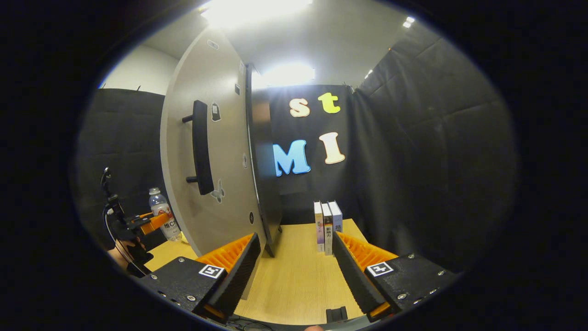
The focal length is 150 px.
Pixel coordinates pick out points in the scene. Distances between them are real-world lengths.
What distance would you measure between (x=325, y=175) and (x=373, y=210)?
0.460 meters

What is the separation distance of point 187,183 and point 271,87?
4.637 ft

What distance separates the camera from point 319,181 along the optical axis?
106.5 cm

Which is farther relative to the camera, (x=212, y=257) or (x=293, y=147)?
(x=293, y=147)

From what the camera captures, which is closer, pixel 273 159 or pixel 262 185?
pixel 262 185

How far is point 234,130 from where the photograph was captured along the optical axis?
349 mm

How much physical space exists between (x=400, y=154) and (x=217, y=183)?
85.9 cm

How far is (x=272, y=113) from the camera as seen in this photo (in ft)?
3.841

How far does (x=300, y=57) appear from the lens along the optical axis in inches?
66.01

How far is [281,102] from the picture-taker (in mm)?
1187

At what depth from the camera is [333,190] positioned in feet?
3.428

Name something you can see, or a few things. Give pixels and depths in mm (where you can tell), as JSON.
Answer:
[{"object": "wooden table", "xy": [294, 285]}, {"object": "door", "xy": [220, 184], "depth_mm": 262}, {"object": "bottle", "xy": [161, 214]}]

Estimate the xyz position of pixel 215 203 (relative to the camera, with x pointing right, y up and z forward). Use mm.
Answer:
(-143, -70, 230)

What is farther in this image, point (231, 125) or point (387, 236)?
point (387, 236)

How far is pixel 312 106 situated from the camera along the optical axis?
1.165m

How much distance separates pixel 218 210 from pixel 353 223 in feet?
2.600

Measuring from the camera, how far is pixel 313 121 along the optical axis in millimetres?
1139

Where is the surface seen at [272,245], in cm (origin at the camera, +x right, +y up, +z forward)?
(-11.6, -43.3, 63.9)
